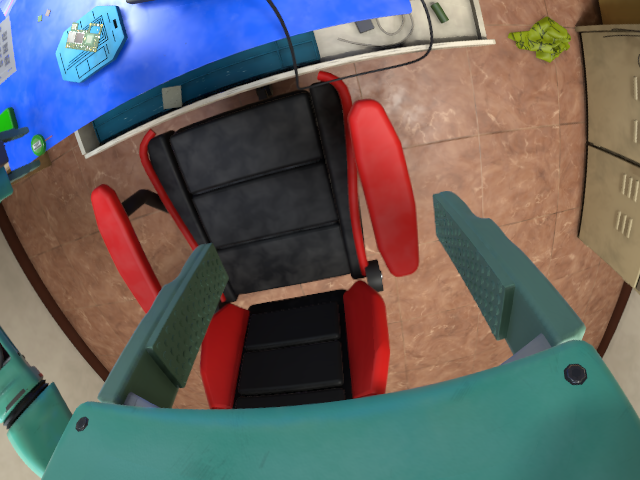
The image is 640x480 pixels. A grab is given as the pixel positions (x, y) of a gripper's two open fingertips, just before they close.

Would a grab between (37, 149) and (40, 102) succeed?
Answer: No

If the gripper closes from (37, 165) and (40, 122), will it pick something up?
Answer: Yes

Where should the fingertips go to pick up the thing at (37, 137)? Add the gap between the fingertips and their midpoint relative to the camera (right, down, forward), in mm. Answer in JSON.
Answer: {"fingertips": [[36, 127], [43, 161]], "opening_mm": 59, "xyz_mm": [-459, -156, 359]}

